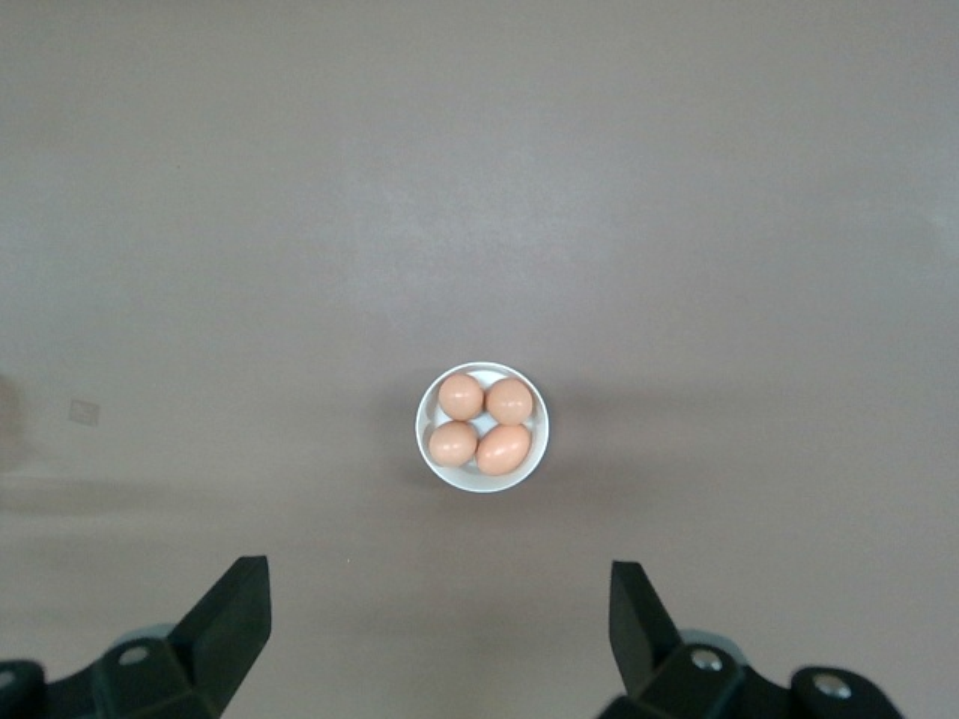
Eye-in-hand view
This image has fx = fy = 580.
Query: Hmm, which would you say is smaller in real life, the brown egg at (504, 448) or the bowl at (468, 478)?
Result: brown egg
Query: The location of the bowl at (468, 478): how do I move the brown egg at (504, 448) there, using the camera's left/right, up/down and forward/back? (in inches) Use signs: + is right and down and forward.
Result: (-1.3, +1.1, +0.4)
